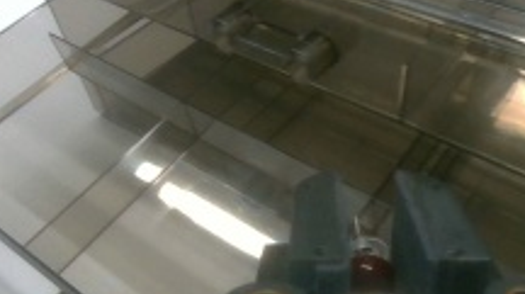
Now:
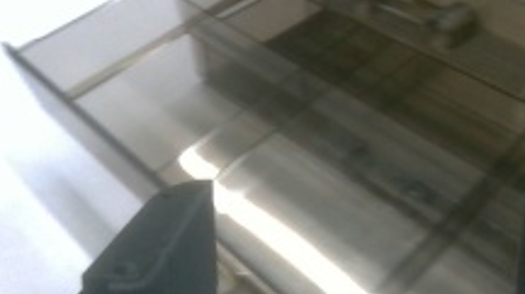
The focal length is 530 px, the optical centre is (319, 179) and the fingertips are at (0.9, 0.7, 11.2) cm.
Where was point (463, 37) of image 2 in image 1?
[326, 65]
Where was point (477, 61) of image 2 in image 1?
[345, 87]
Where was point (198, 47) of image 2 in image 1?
[85, 83]
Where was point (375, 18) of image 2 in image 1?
[239, 50]
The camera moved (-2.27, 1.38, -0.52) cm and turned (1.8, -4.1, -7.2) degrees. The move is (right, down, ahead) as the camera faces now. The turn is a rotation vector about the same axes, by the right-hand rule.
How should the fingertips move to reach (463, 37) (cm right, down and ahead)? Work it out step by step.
In image 1: (326, 65)
Lens distortion: small
Without the rotation = (326, 65) rotated by (-1.8, 4.1, 7.2) degrees = (377, 86)
Disparity in x = 377 − 463 = -86 px
Pixels from centre = 377 − 319 = 58 px
Depth = (focal length × move right − pixels from centre × move ahead) ÷ disparity = (530 × (-2.27) − 58 × (-0.52)) ÷ (-86) = (-1203.1 − (-30.16)) ÷ (-86) = -1172.94 ÷ (-86) = 13.6 cm
Right of the camera = (x − centre x) × depth ÷ focal length = (463 − 319) × 13.6 ÷ 530 = 3.7 cm
Down from the camera = (y − centre y) × depth ÷ focal length = (37 − 179) × 13.6 ÷ 530 = -3.6 cm
From the fingertips = (right, down, depth) − fingertips = (3.7, -3.6, 13.6) − (0.9, 0.7, 11.2) = (2.8, -4.3, 2.4) cm
Would closing now pinch that exact spot? no
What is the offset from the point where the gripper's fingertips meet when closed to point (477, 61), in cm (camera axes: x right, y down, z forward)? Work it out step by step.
In image 1: (345, 87)
Lens distortion: small
Without the rotation = (345, 87) rotated by (-1.8, 4.1, 7.2) degrees = (393, 110)
Disparity in x = 393 − 477 = -84 px
Pixels from centre = 393 − 319 = 74 px
Depth = (focal length × move right − pixels from centre × move ahead) ÷ disparity = (530 × (-2.27) − 74 × (-0.52)) ÷ (-84) = (-1203.1 − (-38.48)) ÷ (-84) = -1164.62 ÷ (-84) = 13.9 cm
Right of the camera = (x − centre x) × depth ÷ focal length = (477 − 319) × 13.9 ÷ 530 = 4.1 cm
Down from the camera = (y − centre y) × depth ÷ focal length = (61 − 179) × 13.9 ÷ 530 = -3.1 cm
From the fingertips = (right, down, depth) − fingertips = (4.1, -3.1, 13.9) − (0.9, 0.7, 11.2) = (3.2, -3.8, 2.7) cm
Would closing now pinch that exact spot? no
